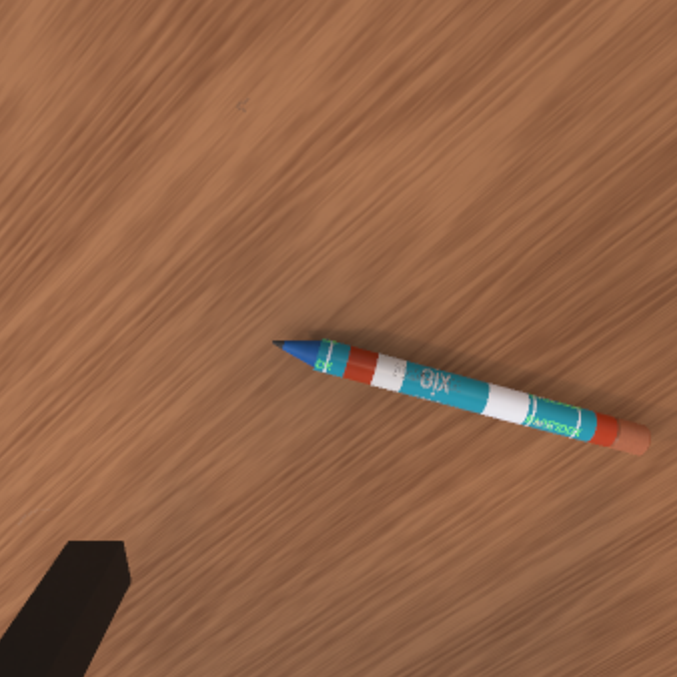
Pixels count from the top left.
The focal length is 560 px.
by how far is the pen above or below the gripper axis in the wrist cam image
(Unit: m)
Answer: 0.006 m up.
How far does the hand have to reach forward to get level with the pen (m)?
Answer: 0.052 m from the fingertips.
How far is the surface at column 407, row 499 beyond where the jaws currently end, along the gripper axis (m)?
Answer: 0.061 m forward.
right of the claw: the pen?
Answer: yep
